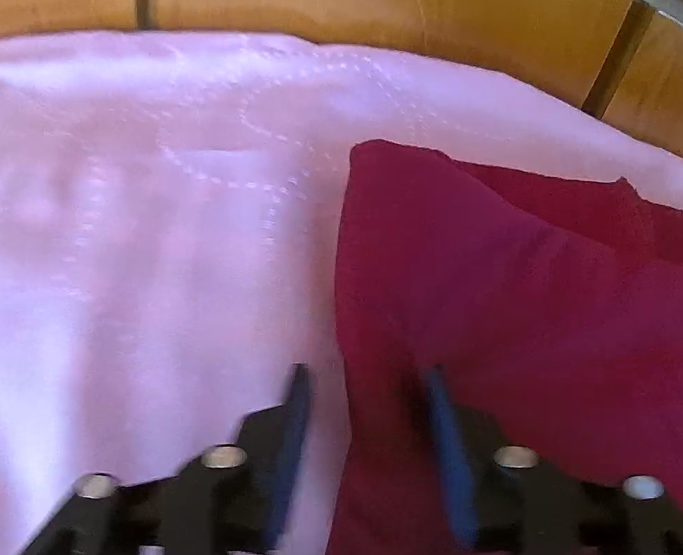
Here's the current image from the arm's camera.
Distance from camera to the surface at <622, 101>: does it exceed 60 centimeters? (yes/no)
no
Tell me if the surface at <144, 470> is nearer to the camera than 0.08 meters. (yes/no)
no
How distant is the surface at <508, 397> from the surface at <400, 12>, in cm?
27.4
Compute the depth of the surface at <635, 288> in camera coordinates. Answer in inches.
5.4
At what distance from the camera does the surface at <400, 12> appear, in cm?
26.8
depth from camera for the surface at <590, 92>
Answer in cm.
28.4
